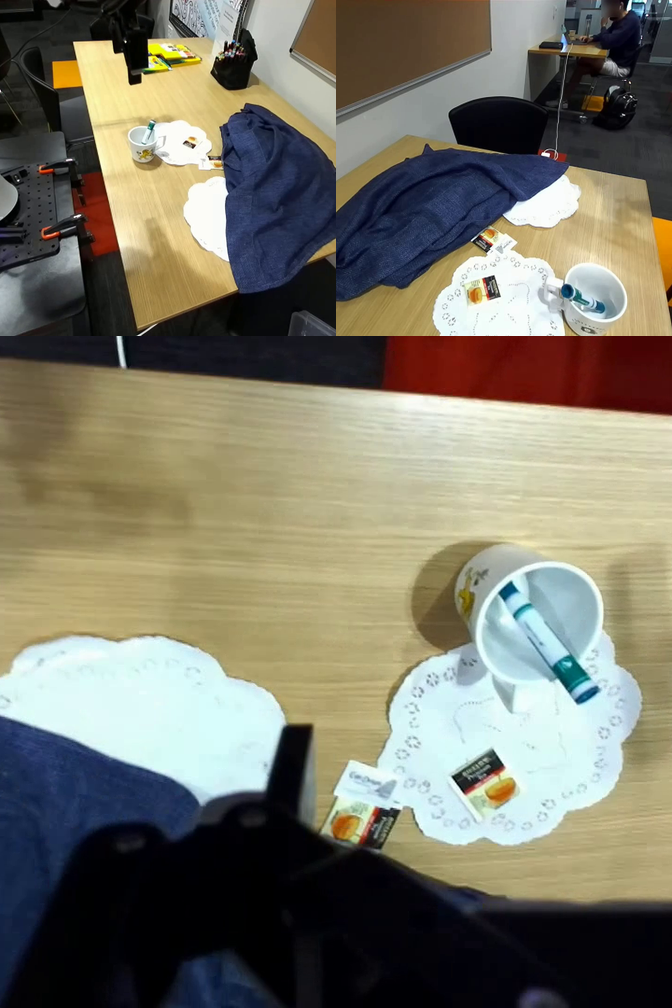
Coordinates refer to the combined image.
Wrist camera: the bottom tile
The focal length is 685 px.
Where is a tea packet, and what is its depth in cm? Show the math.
Position in the image: (485, 784)
Endpoints: (464, 799), (506, 771)
Size in the image = √((506 - 464)² + (799 - 771)²) = 50 px
Actual size ≈ 4.8 cm
Distance from the camera = focal length × actual size / size in the image = 685 × 4.8 / 50 = 65.8 cm
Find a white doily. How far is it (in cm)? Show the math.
Position in the image: (523, 756)
Endpoints: (381, 753), (630, 733)
Size in the image = √((630 - 381)² + (753 - 733)²) = 250 px
Actual size ≈ 24.1 cm
Distance from the camera = focal length × actual size / size in the image = 685 × 24.1 / 250 = 66.0 cm
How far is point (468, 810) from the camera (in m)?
0.649
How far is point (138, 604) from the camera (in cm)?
51.3
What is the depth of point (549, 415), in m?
0.514
